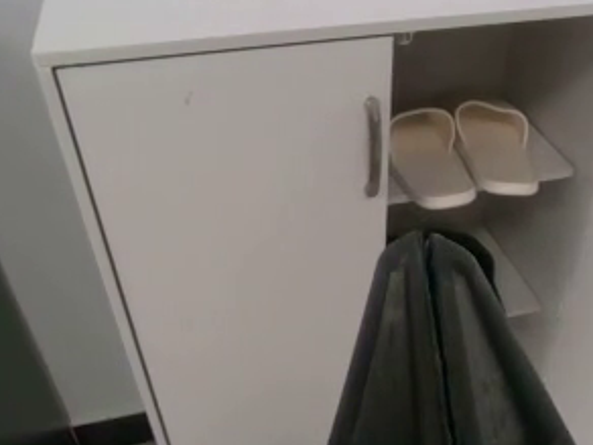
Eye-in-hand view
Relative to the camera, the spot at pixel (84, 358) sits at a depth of 102 centimetres.
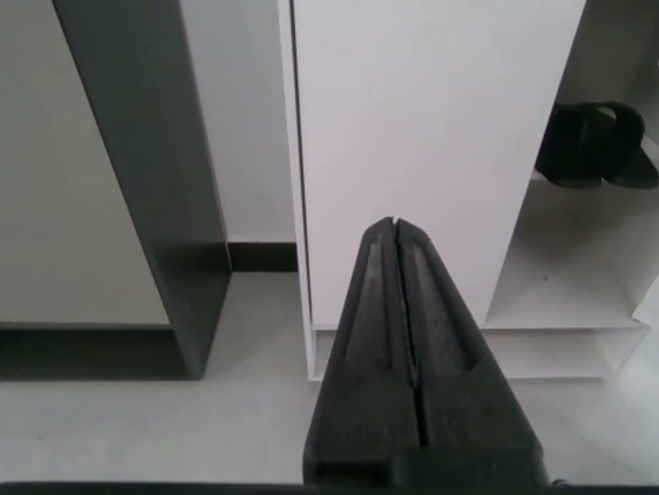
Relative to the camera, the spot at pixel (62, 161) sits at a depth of 48 centimetres.
